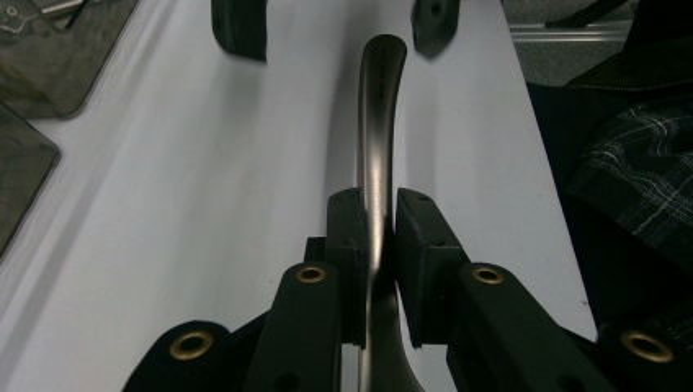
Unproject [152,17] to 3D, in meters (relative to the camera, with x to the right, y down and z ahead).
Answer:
(-0.143, -0.132, 0.259)

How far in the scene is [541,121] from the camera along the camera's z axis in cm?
26.3

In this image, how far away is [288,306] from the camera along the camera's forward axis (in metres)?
0.060

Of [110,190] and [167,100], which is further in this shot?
[167,100]

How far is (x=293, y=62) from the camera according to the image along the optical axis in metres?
0.221

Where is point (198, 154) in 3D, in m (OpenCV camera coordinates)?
(-0.080, -0.023, 0.191)

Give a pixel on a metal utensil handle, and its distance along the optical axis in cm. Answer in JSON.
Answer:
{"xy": [376, 154], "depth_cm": 11.6}

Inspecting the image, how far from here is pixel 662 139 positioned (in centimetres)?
23.8

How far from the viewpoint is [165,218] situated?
0.567 ft

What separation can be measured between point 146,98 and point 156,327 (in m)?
0.140

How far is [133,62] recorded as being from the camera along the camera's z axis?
234 millimetres

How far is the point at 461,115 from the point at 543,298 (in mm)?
99

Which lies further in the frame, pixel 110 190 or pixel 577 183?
pixel 577 183

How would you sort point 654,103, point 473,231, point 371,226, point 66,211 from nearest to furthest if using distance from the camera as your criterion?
1. point 371,226
2. point 473,231
3. point 66,211
4. point 654,103

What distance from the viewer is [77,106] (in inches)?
8.34

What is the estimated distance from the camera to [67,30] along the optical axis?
0.207 meters

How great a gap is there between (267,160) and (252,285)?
0.214 feet

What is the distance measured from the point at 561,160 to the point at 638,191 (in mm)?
48
